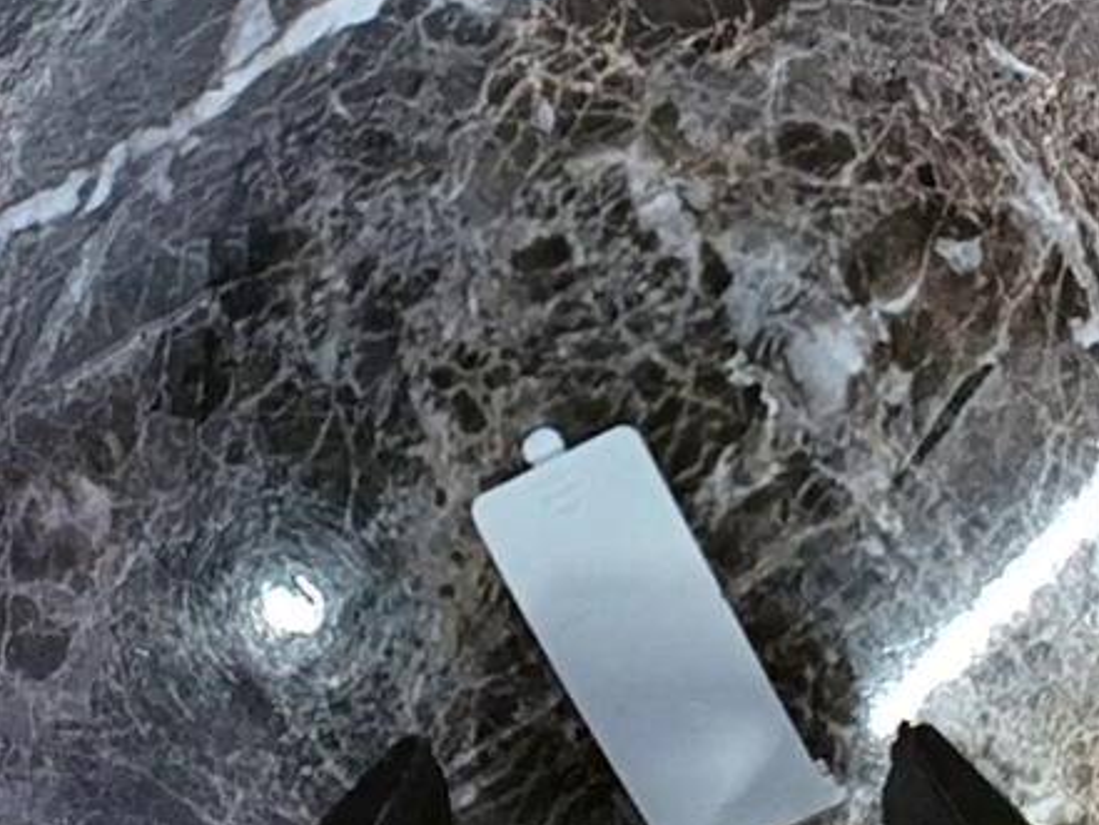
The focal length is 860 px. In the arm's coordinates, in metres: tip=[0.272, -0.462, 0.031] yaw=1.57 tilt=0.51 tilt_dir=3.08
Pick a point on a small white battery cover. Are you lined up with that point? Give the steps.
Small white battery cover: at (606, 574)
Where the gripper would land: (665, 730)
Gap right in the image: about -0.007 m
Gap up in the image: about 0.023 m
Image right, in the arm's axes = (cos(yaw), sin(yaw)) = (cos(1.57), sin(1.57)) = (0.001, 1.000)
Image up, in the arm's axes = (-sin(yaw), cos(yaw)) = (-1.000, 0.001)
Move = gap right * image right + gap up * image up = -0.007 * (0.001, 1.000) + 0.023 * (-1.000, 0.001) = (-0.023, -0.007) m
New position = tip + move = (0.272, -0.462) + (-0.023, -0.007) = (0.249, -0.469) m
Length of the move = sqrt((-0.023)^2 + (-0.007)^2) = 0.024 m
Lined up (within 0.02 m)? 0.024 >= 0.02, so no
